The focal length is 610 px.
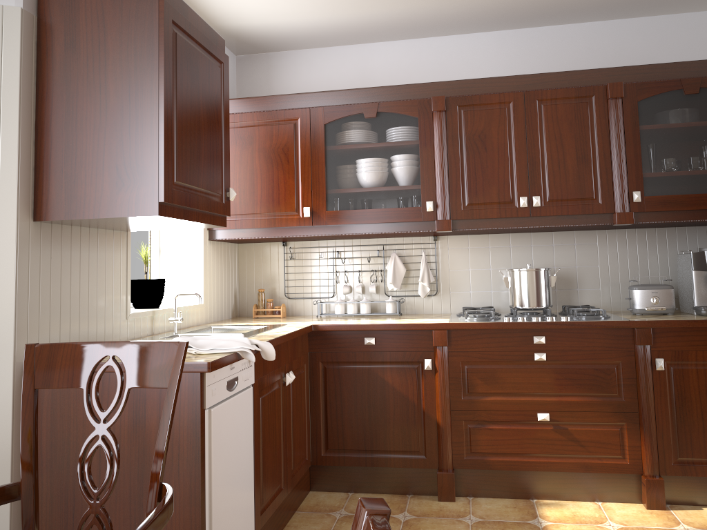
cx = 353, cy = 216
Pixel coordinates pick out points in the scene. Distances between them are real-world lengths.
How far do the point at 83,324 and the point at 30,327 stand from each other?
27 centimetres

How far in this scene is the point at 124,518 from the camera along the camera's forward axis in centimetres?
181

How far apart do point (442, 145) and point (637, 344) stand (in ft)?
4.22

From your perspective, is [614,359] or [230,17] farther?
[230,17]

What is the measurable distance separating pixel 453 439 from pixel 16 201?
211cm

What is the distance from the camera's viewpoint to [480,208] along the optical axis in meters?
3.05

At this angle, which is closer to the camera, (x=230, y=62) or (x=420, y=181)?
(x=420, y=181)

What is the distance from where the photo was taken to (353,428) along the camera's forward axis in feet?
9.68

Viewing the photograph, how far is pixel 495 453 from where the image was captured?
9.28 feet

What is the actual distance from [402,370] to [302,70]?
1.92m

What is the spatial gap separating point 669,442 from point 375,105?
2.08 m

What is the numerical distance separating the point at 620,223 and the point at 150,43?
2.20 meters

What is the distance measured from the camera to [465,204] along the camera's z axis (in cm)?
307

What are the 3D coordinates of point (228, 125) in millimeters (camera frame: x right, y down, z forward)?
(-503, -365, 2447)

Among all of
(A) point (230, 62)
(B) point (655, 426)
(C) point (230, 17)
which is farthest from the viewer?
(A) point (230, 62)

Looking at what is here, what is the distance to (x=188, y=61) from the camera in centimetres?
211

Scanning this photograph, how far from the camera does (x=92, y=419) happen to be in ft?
3.89

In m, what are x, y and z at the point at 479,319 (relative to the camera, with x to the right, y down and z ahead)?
(0.61, 0.50, 2.95)

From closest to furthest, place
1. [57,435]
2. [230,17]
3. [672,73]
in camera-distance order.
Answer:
[57,435] < [672,73] < [230,17]

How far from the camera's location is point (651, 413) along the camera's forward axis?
269cm

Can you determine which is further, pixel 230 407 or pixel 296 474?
pixel 296 474

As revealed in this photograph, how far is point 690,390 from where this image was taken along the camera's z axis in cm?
270

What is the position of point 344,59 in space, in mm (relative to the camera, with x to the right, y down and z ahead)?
(-53, -960, 3724)
